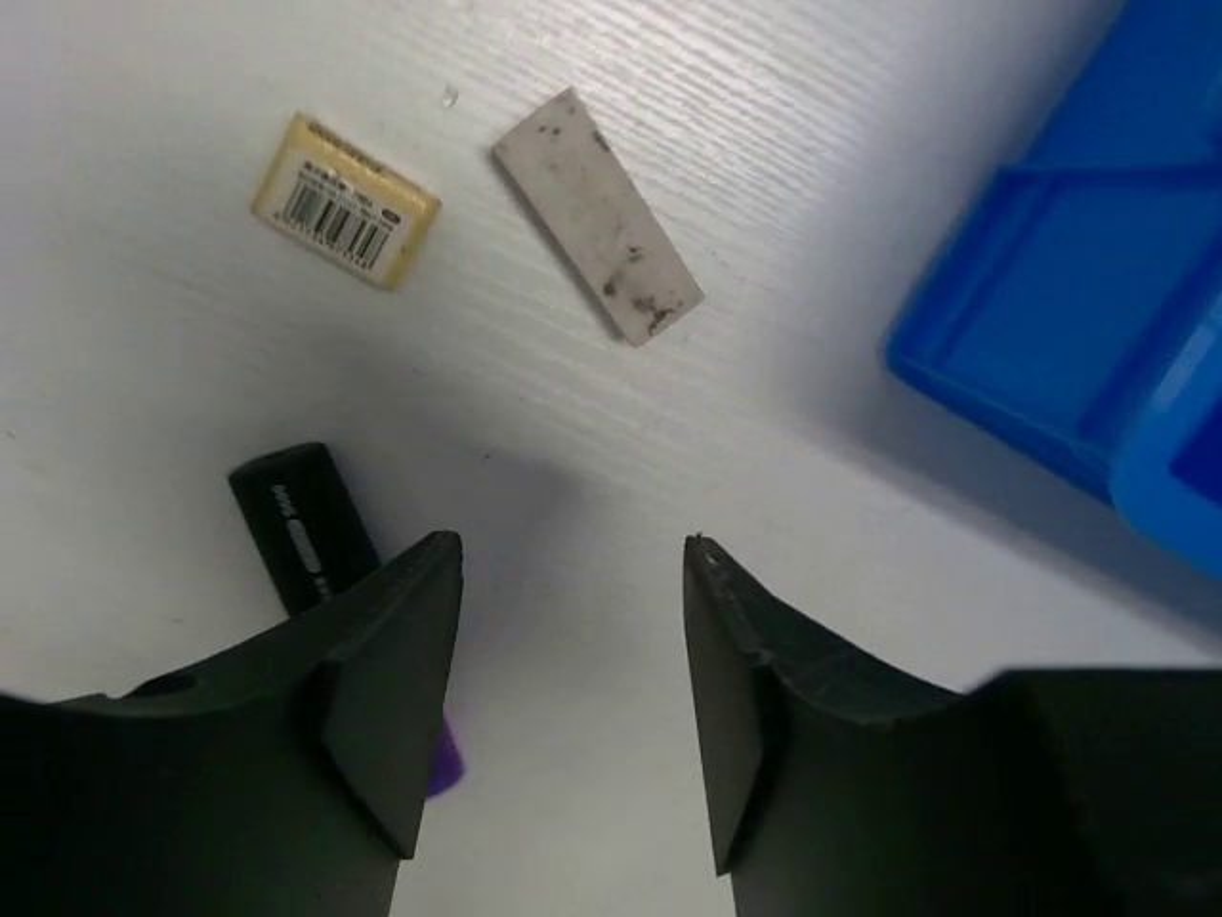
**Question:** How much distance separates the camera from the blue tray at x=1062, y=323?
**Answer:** 14.7 cm

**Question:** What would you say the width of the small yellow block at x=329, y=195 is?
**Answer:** 2.2 cm

